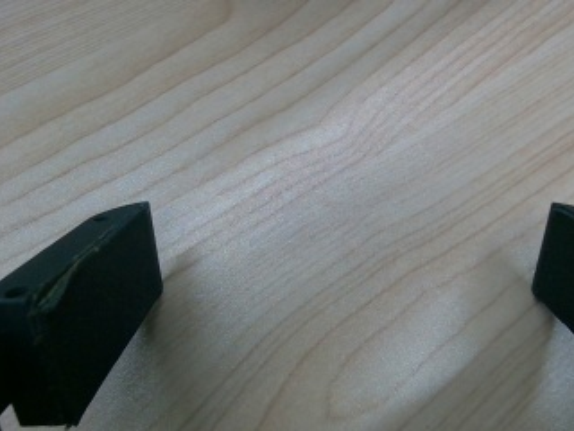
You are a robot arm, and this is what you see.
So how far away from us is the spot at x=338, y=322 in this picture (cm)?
Estimated at 12.1 centimetres.
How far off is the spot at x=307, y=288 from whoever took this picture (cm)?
It's 12.6 centimetres away.
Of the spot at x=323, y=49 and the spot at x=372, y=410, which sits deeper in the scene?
The spot at x=323, y=49 is further away.
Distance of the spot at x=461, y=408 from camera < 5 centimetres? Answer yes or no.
no
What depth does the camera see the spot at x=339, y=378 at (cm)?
Approximately 11.5 centimetres.
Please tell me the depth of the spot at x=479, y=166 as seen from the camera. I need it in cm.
It's 13.8 centimetres away.
